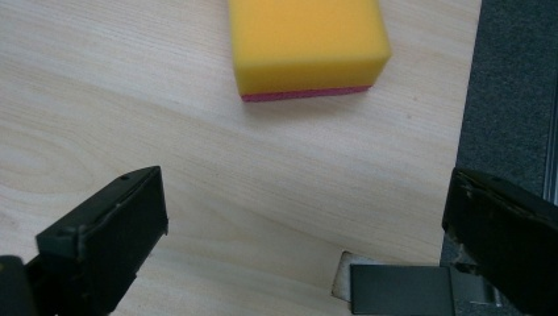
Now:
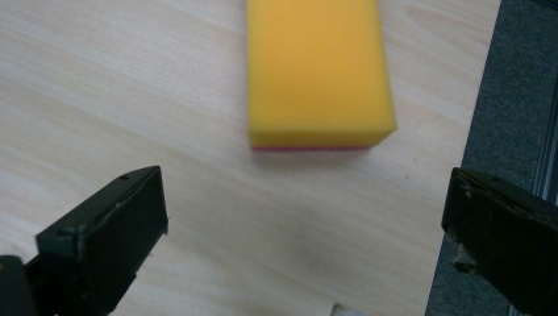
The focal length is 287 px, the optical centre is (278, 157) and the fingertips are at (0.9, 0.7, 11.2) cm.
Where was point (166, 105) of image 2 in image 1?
[152, 65]
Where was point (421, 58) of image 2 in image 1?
out of view
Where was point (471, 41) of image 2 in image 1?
out of view
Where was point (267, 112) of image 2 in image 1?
[253, 47]
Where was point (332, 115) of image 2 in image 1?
[322, 44]
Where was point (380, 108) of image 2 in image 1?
[373, 31]
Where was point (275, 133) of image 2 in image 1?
[263, 70]
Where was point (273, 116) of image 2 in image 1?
[259, 50]
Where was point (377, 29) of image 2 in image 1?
out of view
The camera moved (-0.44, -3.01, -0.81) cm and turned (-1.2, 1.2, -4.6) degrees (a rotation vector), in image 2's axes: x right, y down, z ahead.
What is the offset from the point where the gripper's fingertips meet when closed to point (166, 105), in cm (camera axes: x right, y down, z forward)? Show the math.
In image 1: (152, 65)
Lens distortion: small
Corrected for the turn = (152, 65) rotated by (1.2, -1.2, 4.6) degrees = (152, 47)
Disparity in y = 47 - 105 = -58 px
Pixels from centre = 47 - 157 = -110 px
Depth = (focal length × move down - pixels from centre × move ahead) / disparity = (287 × (-3.01) - (-110) × (-0.81)) / (-58) = (-863.87 - 89.1) / (-58) = -952.97 / (-58) = 16.4 cm
Right of the camera = (x - centre x) × depth / focal length = (166 - 278) × 16.4 / 287 = -6.4 cm
Down from the camera = (y - centre y) × depth / focal length = (105 - 157) × 16.4 / 287 = -3.0 cm
From the fingertips = (right, down, depth) - fingertips = (-6.4, -3.0, 16.4) - (0.9, 0.7, 11.2) = (-7.3, -3.7, 5.2) cm
If I closed now, would that point be between the fingertips? no
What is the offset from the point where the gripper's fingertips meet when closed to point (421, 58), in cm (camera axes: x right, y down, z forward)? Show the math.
In image 1: out of view, so can't triangulate
Estimated depth ≈ 17.9 cm
Right of the camera = (x - centre x) × depth / focal length = (421 - 278) × 17.9 / 287 = 8.9 cm
Down from the camera = (y - centre y) × depth / focal length = (58 - 157) × 17.9 / 287 = -6.2 cm
From the fingertips = (right, down, depth) - fingertips = (8.9, -6.2, 17.9) - (0.9, 0.7, 11.2) = (8.0, -6.9, 6.7) cm
If I closed now, would that point be between the fingertips? no
